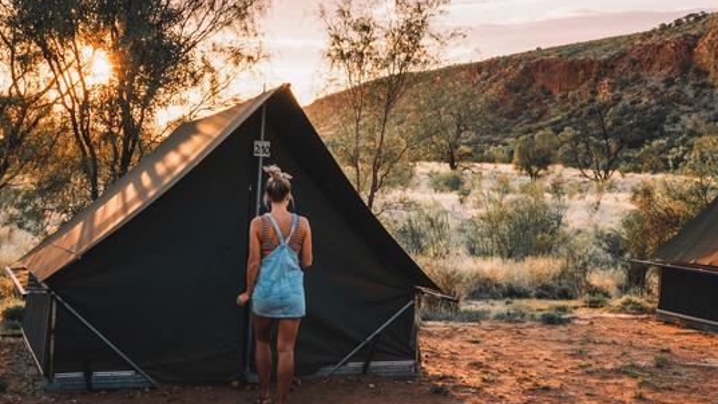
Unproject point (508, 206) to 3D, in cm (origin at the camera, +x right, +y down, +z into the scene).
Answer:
(387, 12, 2243)

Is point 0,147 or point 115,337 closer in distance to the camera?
point 115,337

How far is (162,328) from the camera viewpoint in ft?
24.7

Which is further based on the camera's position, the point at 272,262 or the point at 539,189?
the point at 539,189

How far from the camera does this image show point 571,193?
112 ft

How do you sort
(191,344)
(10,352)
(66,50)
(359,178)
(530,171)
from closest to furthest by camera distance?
(191,344) < (10,352) < (66,50) < (359,178) < (530,171)

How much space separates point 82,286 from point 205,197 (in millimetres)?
1304

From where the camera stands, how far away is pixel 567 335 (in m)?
11.7

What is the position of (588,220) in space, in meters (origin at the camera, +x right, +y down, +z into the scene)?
(7.10, 0.56, 26.83)

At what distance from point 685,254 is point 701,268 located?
449 millimetres

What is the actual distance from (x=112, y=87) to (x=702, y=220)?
374 inches

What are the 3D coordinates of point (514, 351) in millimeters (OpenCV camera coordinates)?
(1852, 1780, 10355)

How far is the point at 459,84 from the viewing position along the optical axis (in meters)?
50.4

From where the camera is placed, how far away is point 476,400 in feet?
25.4

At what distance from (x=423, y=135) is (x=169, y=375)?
49.4ft

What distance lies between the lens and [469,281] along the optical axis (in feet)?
54.3

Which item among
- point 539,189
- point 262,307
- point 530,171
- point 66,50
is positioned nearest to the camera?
point 262,307

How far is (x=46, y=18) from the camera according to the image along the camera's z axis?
1435 cm

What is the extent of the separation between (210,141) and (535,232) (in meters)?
14.3

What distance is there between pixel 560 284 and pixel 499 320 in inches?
189

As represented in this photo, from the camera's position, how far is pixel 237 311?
307 inches

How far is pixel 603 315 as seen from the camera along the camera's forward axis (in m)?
13.6

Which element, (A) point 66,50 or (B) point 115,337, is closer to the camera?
(B) point 115,337
